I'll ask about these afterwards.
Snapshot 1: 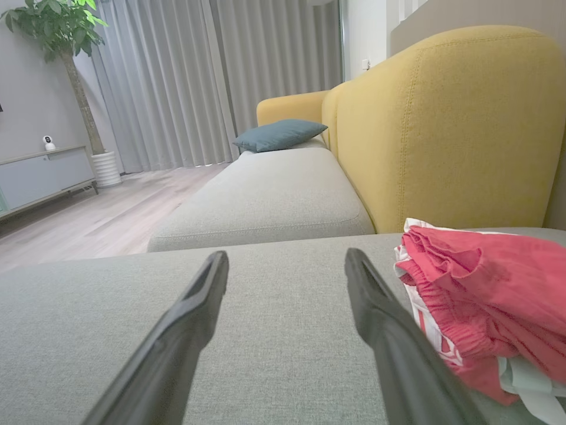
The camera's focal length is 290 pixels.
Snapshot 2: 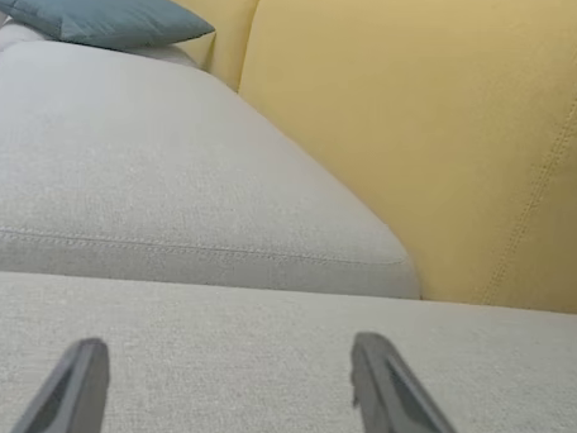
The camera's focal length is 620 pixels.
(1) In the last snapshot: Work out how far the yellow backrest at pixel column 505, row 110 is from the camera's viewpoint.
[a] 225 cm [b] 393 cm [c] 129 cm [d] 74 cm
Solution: d
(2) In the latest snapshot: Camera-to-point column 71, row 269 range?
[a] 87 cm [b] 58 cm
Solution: b
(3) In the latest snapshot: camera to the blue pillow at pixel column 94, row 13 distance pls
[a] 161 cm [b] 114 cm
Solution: a
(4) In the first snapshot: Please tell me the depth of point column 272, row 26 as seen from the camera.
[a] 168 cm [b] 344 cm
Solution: b
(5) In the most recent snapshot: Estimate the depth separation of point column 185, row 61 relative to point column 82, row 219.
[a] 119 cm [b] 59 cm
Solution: a
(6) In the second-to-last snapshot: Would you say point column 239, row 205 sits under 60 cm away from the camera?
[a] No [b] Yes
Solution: a
